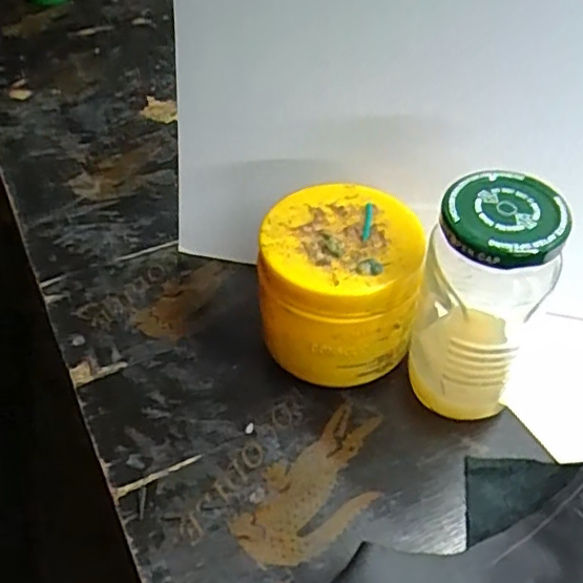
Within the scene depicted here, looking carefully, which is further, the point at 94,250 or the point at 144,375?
the point at 94,250

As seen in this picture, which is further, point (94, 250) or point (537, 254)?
point (94, 250)

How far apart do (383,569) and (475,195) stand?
0.590 ft

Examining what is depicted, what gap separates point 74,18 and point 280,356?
0.537 metres

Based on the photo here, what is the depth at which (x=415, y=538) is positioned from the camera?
0.339 m

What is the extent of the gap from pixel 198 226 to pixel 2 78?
38.1 cm

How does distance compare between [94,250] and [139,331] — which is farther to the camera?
[94,250]

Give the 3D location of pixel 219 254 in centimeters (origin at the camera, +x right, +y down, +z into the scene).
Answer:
(-5.3, -2.7, 48.1)

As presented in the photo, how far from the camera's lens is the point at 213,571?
1.085 ft

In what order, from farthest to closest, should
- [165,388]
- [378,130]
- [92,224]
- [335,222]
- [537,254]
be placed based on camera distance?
[92,224]
[378,130]
[165,388]
[335,222]
[537,254]

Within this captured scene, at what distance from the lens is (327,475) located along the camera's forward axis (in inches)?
14.47

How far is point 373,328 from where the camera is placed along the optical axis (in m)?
0.355

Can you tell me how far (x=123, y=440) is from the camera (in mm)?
384

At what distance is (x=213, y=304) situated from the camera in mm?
452

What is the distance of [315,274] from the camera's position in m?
0.345

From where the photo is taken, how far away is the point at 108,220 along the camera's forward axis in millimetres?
518

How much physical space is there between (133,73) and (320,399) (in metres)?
0.398

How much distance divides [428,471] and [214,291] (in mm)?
188

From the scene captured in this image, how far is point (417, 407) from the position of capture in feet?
1.279

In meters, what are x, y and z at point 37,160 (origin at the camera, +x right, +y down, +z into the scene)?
(-0.225, -0.116, 0.585)

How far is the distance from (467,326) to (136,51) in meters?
0.486

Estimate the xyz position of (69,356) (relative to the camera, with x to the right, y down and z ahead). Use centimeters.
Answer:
(-14.3, 4.2, 42.9)

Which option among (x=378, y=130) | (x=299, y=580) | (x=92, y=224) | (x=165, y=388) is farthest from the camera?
(x=92, y=224)
